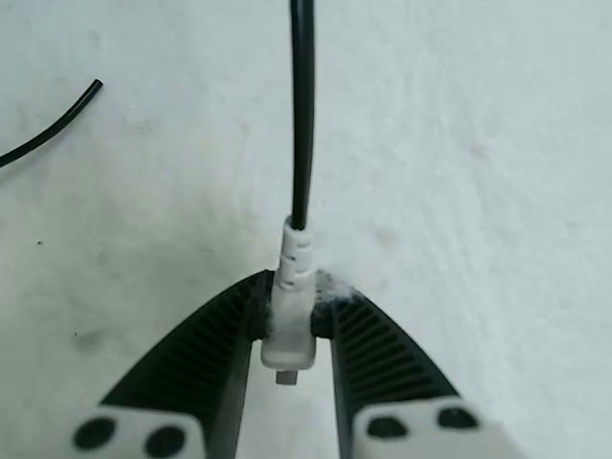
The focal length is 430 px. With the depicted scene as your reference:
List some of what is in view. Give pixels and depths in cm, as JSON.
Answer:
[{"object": "plug", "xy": [287, 334], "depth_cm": 12.5}]

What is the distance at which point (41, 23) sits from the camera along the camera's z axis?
7.42 inches

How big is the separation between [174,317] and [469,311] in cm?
11.6

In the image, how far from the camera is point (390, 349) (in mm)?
102

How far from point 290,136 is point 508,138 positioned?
88mm

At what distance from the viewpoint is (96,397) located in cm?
17.0

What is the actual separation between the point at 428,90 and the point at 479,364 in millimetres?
110

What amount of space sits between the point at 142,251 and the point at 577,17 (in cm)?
20.3

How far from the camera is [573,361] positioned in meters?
0.16

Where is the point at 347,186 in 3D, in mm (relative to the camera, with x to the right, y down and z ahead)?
(13, -17, 174)

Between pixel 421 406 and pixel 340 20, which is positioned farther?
pixel 340 20

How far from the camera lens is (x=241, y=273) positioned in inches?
6.79

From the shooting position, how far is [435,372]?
9.3 centimetres

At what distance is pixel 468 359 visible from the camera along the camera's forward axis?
6.49 inches

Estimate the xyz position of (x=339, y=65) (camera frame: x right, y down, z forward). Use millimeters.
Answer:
(11, -68, 180)

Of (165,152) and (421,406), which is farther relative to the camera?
(165,152)

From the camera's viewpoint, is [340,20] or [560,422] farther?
[340,20]

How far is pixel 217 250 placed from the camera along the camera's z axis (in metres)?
0.17
